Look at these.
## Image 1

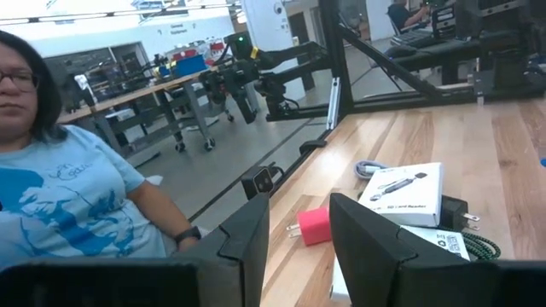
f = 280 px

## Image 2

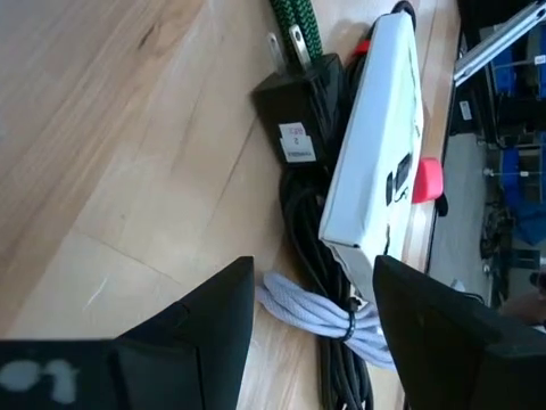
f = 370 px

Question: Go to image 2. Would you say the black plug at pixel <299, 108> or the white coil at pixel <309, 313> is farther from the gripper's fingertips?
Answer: black plug

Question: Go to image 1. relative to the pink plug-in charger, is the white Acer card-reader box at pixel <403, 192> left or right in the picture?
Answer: right

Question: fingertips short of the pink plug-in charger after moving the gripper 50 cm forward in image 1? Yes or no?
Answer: no

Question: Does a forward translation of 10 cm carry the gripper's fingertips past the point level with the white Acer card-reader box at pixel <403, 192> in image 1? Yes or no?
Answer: no

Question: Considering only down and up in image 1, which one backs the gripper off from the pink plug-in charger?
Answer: up

